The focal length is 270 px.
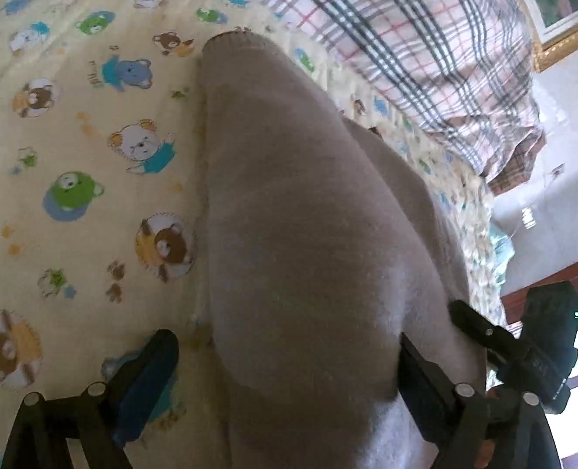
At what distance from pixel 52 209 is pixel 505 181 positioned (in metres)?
0.84

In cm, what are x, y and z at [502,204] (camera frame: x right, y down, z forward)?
(111.3, -18.4, 107.3)

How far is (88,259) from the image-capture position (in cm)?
8.5

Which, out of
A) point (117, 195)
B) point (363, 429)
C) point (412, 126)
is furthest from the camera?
point (412, 126)

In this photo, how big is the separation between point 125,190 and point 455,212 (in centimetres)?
45.3

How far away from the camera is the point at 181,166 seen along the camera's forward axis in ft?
0.40

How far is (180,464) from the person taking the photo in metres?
0.07

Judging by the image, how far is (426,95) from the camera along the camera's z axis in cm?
32.5

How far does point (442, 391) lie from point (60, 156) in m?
0.17

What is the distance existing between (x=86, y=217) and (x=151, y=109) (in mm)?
67

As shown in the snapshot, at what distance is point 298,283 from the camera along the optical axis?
9.0 cm

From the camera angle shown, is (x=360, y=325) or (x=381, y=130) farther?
(x=381, y=130)

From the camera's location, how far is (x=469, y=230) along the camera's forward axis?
43.0cm

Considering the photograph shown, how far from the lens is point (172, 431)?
81mm

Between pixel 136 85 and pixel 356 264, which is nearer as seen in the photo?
pixel 356 264

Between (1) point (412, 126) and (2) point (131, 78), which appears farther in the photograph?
(1) point (412, 126)

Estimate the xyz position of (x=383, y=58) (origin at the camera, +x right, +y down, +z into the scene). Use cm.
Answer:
(12.1, -22.8, 27.7)

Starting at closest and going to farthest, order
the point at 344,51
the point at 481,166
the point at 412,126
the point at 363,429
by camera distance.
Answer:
1. the point at 363,429
2. the point at 344,51
3. the point at 412,126
4. the point at 481,166

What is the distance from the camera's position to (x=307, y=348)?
0.08 meters

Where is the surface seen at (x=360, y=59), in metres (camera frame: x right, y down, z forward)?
(0.091, -0.224, 0.280)

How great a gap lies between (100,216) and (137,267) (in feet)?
0.09

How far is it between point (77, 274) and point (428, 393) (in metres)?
0.14

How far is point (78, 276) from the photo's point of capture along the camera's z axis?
80 mm
